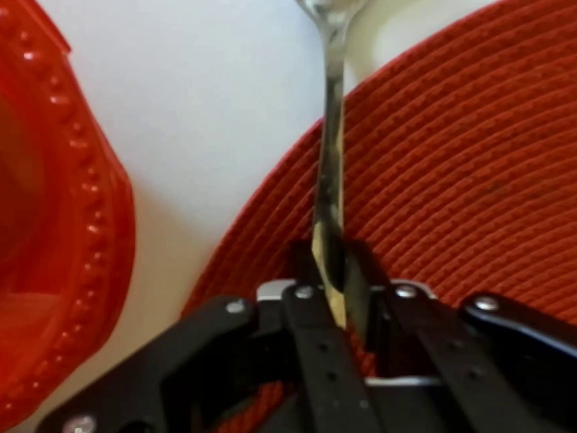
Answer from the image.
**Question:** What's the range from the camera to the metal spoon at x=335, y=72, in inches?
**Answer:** approximately 6in

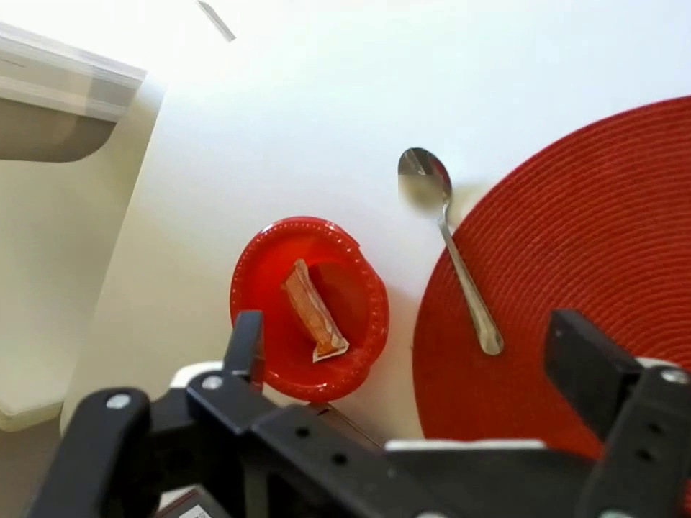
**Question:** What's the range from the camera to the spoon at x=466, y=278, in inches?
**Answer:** approximately 16in

